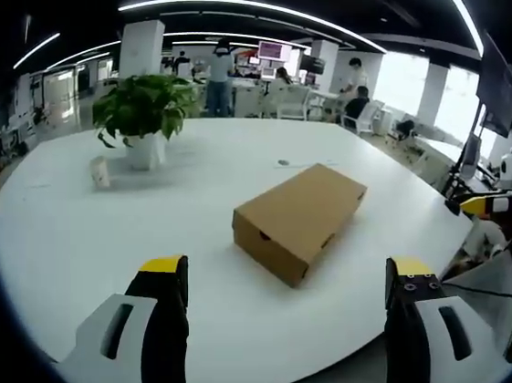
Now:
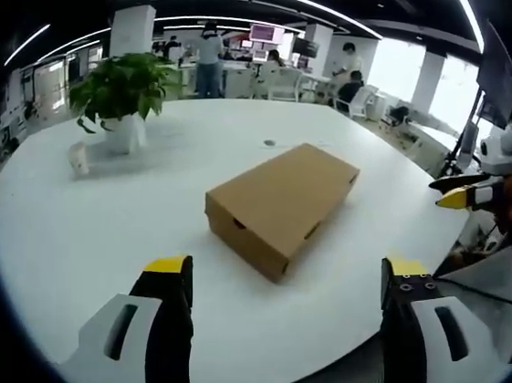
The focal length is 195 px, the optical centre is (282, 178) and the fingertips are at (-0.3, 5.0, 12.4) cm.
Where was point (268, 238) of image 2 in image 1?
[291, 247]
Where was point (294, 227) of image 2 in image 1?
[312, 238]
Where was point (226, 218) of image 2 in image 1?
[252, 231]
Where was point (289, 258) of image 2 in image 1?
[309, 264]
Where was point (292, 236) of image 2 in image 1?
[310, 246]
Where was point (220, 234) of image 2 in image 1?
[243, 246]
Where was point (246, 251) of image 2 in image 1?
[267, 260]
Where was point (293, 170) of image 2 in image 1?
[308, 189]
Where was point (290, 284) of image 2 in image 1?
[307, 290]
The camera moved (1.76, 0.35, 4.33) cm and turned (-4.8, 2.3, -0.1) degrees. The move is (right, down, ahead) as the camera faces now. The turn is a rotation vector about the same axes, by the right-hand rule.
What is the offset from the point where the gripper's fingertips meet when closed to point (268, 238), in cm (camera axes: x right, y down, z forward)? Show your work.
Match in image 1: (291, 247)
Lens distortion: small
With the camera's turn undone = (291, 247) rotated by (4.8, -2.3, 0.1) degrees = (283, 229)
Parallax in x = 283 - 268 = 15 px
Pixels from centre = 283 - 282 = 1 px
Depth = (focal length * move right - pixels from centre * move ahead) / parallax = (195 * 1.76 - 1 * 4.33) / 15 = (343.2 - 4.33) / 15 = 338.87 / 15 = 22.6 cm
Right of the camera: about -1.8 cm
Down from the camera: about 7.1 cm
Offset = (right, down, depth) - fingertips = (-1.8, 7.1, 22.6) - (-0.3, 5.0, 12.4) = (-1.5, 2.1, 10.2) cm
Between the fingers? no
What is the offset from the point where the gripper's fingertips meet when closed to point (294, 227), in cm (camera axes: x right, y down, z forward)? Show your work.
Match in image 1: (312, 238)
Lens distortion: small
With the camera's turn undone = (312, 238) rotated by (4.8, -2.3, 0.1) degrees = (303, 220)
Parallax in x = 303 - 294 = 9 px, too small to triangulate
Depth: about 25.6 cm
Right of the camera: about 1.5 cm
Down from the camera: about 6.6 cm
Offset = (right, down, depth) - fingertips = (1.5, 6.6, 25.6) - (-0.3, 5.0, 12.4) = (1.8, 1.6, 13.2) cm
Between the fingers? no
